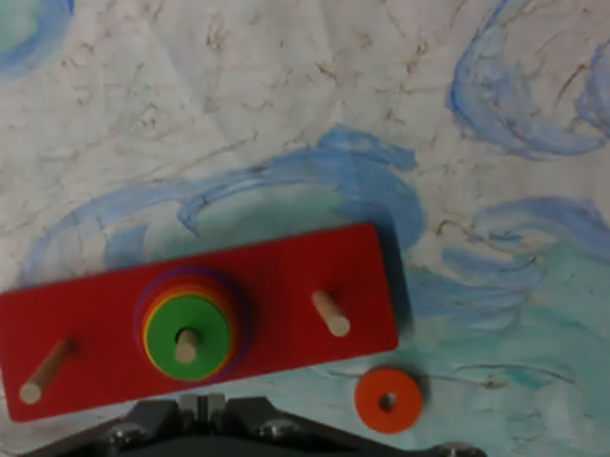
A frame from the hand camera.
[INFO] lens-to-pixel column 593, row 168 distance: 38.3 centimetres
[INFO] camera depth of pixel column 465, row 73: 37.6 centimetres
[INFO] range to pixel column 262, row 376: 37.5 centimetres
[INFO] distance pixel column 593, row 168 to pixel column 262, row 376: 17.9 centimetres
[INFO] lens-to-pixel column 210, row 102 distance: 36.6 centimetres
[INFO] pixel column 465, row 73 → pixel column 338, row 223 length: 8.9 centimetres
